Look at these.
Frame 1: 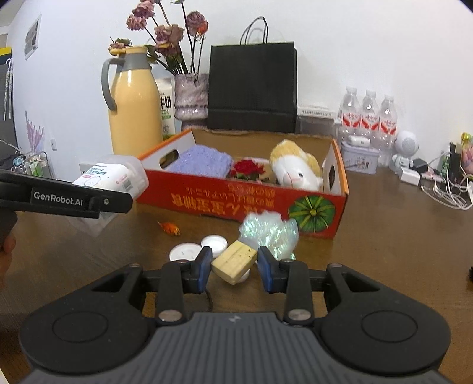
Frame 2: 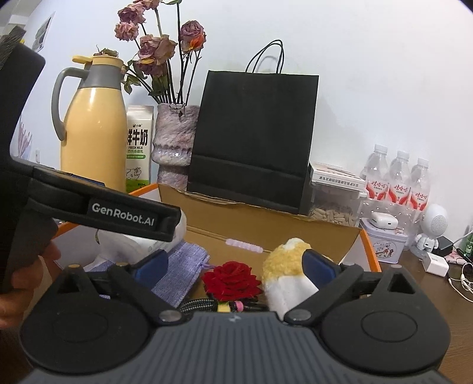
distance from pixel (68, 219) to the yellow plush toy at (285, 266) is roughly 0.165 meters
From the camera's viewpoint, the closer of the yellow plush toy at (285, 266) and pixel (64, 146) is the yellow plush toy at (285, 266).
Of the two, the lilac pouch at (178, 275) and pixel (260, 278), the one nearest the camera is the lilac pouch at (178, 275).
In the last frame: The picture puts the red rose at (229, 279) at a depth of 0.204 meters.
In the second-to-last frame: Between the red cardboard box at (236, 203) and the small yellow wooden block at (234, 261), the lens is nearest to the small yellow wooden block.
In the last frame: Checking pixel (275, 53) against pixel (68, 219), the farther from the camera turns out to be pixel (275, 53).
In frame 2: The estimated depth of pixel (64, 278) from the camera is 0.065 meters.
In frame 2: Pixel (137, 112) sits 0.473 meters from the camera.
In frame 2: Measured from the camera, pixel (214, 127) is 0.454 meters away.
